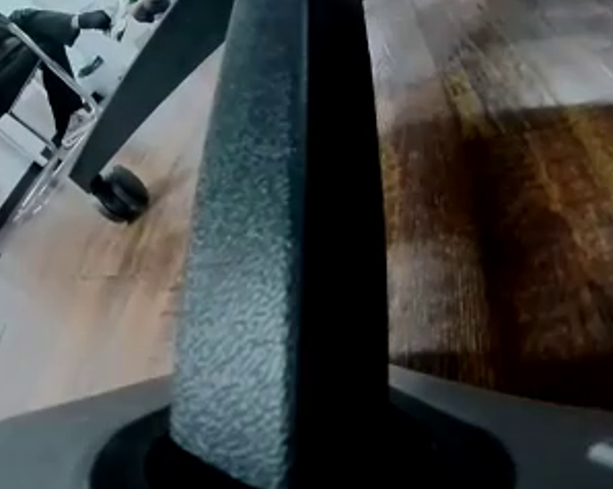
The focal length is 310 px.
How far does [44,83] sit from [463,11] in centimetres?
157.5

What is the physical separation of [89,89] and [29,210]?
5.041 ft

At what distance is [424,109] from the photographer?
0.677ft

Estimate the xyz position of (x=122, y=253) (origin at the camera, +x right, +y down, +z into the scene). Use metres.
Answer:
(-0.216, 0.014, 0.333)

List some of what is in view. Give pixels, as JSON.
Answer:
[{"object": "chair leg", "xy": [258, 208]}]

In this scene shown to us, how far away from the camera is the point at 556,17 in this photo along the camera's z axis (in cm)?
18.0

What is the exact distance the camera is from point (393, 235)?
0.559 ft

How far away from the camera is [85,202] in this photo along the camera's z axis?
551 millimetres

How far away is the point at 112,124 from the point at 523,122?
322 mm

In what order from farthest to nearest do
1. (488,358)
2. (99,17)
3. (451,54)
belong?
(99,17)
(451,54)
(488,358)

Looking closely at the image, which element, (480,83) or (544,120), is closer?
(544,120)

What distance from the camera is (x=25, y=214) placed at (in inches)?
43.41

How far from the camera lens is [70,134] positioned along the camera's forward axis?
120.9 cm

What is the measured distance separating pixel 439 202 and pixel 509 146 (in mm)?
55

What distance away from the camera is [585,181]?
124 millimetres

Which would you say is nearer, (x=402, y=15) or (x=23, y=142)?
(x=402, y=15)

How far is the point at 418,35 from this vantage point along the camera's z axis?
26.0 cm

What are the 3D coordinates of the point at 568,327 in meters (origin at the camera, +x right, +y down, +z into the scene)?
(0.106, 0.036, 0.104)
